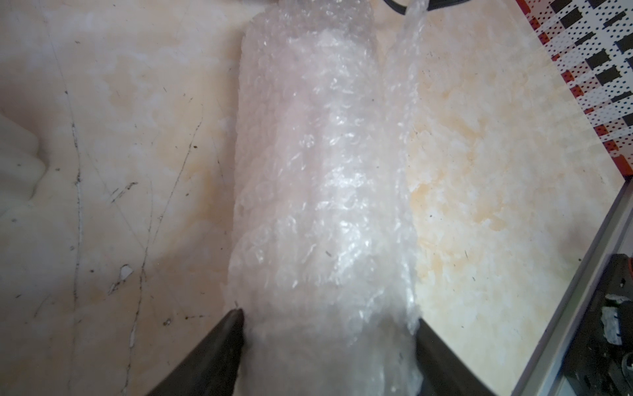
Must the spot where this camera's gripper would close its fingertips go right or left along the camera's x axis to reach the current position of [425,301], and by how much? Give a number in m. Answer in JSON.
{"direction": "right", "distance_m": 0.091}

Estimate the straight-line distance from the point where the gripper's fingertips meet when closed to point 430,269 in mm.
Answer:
145

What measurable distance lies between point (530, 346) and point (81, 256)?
1.219ft

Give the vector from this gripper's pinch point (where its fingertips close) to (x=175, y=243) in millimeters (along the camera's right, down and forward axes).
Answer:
(-89, -23, 43)

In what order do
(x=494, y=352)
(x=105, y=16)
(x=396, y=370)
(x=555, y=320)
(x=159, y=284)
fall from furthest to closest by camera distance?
(x=555, y=320), (x=494, y=352), (x=105, y=16), (x=159, y=284), (x=396, y=370)

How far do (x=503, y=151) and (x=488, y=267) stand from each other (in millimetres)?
144

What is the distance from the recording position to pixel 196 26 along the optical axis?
0.566ft

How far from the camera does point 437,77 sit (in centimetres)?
26.5

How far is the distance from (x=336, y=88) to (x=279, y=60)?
36mm

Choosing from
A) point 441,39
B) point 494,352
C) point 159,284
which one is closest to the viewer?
point 159,284

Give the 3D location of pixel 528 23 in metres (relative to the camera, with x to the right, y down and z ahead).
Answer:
(0.379, -0.292, 0.400)

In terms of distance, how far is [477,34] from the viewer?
1.057ft

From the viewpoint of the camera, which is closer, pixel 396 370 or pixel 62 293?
pixel 396 370

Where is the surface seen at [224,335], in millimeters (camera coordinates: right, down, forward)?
(-33, 46, 78)

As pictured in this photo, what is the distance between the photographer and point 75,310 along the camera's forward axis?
117 millimetres

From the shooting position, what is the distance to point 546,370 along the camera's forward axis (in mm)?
220

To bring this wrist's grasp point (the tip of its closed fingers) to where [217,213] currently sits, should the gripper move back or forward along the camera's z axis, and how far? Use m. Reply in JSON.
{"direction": "forward", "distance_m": 0.054}

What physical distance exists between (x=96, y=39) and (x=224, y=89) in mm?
82

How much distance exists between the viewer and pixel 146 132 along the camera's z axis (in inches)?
5.74

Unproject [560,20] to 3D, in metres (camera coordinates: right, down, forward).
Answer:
(0.423, -0.287, 0.387)

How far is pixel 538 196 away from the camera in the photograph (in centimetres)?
28.2

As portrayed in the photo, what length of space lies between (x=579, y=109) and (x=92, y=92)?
0.656 meters

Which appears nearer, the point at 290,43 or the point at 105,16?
the point at 290,43

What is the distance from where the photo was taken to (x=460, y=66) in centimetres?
28.8

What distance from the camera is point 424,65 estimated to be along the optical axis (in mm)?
260

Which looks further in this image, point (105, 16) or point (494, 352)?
point (494, 352)

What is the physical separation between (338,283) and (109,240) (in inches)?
5.35
